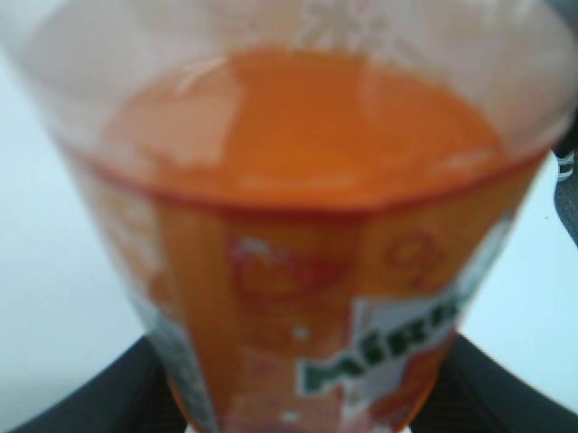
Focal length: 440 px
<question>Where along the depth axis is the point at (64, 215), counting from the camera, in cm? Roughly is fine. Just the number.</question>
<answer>23</answer>
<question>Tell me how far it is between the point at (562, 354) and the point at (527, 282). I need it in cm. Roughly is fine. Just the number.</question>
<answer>3</answer>
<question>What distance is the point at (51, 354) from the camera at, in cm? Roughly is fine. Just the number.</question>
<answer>18</answer>
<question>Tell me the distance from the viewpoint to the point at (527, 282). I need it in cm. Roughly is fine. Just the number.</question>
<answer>20</answer>
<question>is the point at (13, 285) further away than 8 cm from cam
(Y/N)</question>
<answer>Y</answer>
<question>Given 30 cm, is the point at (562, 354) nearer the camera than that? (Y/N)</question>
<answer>Y</answer>
